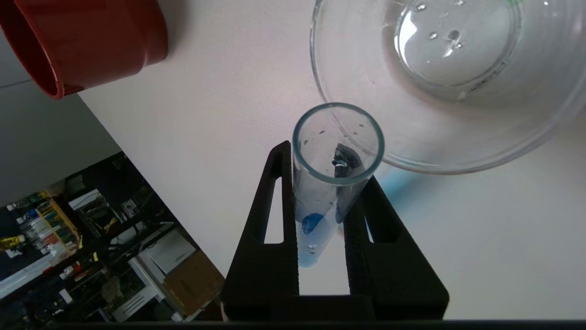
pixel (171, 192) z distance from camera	42.0 cm
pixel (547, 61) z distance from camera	11.0 cm
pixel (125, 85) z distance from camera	35.1 cm
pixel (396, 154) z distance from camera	16.7 cm
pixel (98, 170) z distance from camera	162.9 cm
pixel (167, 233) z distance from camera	259.8 cm
